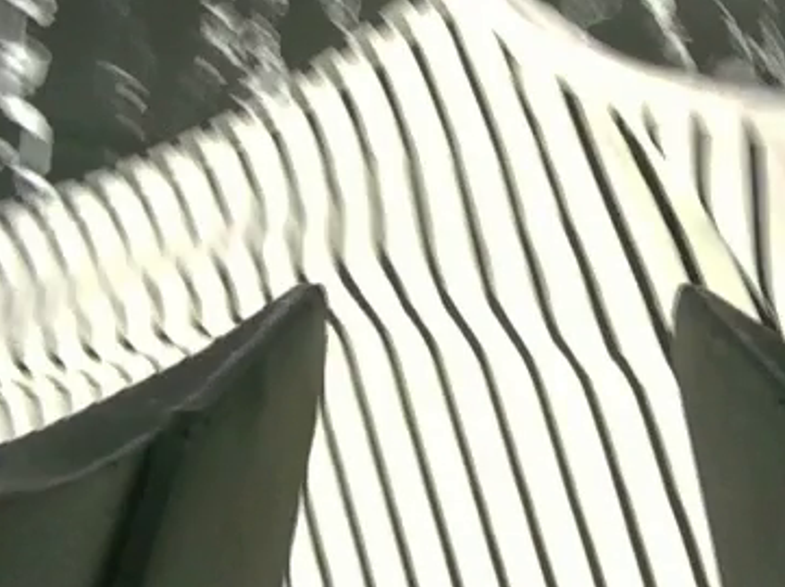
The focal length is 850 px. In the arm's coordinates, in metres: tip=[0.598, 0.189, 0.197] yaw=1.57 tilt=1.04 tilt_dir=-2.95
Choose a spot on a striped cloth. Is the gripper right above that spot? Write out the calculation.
Striped cloth: at (501, 192)
Where the gripper would land: (650, 309)
Offset right in the picture ~ -0.057 m
Offset up in the picture ~ 0.046 m
Picture right, in the arm's axes = (cos(yaw), sin(yaw)) = (cos(1.57), sin(1.57)) = (0.001, 1.000)
Picture up, in the arm's axes = (-sin(yaw), cos(yaw)) = (-1.000, 0.001)
Move = offset right * picture right + offset up * picture up = -0.057 * (0.001, 1.000) + 0.046 * (-1.000, 0.001) = (-0.046, -0.057) m
Goal = tip + move = (0.598, 0.189) + (-0.046, -0.057) = (0.552, 0.132) m
Length of the move = sqrt((-0.046)**2 + (-0.057)**2) = 0.073 m
Lined up (within 0.02 m)? 0.073 >= 0.02, so no
